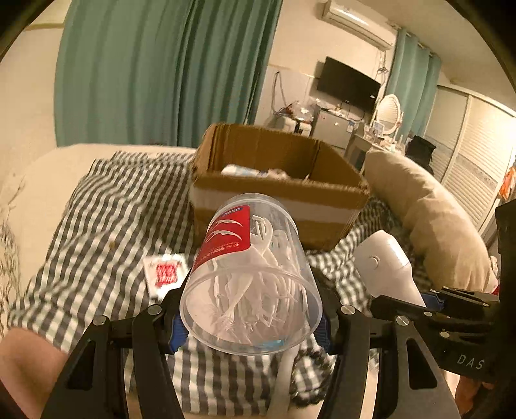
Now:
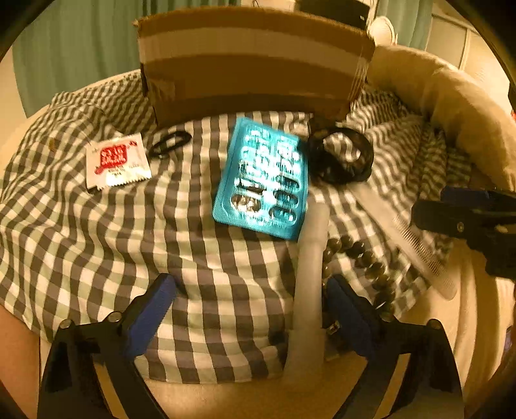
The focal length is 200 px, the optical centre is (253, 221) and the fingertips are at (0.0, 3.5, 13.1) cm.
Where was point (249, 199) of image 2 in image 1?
[256, 324]
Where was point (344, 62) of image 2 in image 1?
[341, 216]
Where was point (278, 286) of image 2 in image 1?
[268, 372]
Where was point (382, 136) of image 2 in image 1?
[353, 269]
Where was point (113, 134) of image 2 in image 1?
[163, 250]
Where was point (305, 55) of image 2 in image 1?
[313, 216]
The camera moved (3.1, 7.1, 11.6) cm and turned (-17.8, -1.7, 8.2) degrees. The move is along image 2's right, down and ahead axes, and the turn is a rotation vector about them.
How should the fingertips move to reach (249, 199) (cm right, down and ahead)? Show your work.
Same point in image 1: (256, 324)
Lens distortion: too large to triangulate
Depth ≈ 13.7 cm
Right of the camera = (x − centre x) × depth ÷ focal length = (249 − 253) × 13.7 ÷ 200 = -0.3 cm
Down from the camera = (y − centre y) × depth ÷ focal length = (199 − 221) × 13.7 ÷ 200 = -1.5 cm
From the fingertips = (right, down, depth) − fingertips = (-0.3, -1.5, 13.7) − (0.0, 3.5, 13.1) = (-0.3, -5.0, 0.6) cm
Between the fingers? no
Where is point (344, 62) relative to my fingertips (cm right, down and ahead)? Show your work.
Same point in image 1: (341, 216)
Lens distortion: too large to triangulate
Depth ≈ 16.2 cm
Right of the camera ≈ 10.8 cm
Down from the camera ≈ -18.9 cm
From the fingertips = (right, down, depth) − fingertips = (10.8, -18.9, 16.2) − (0.0, 3.5, 13.1) = (10.8, -22.4, 3.1) cm
Between the fingers? no
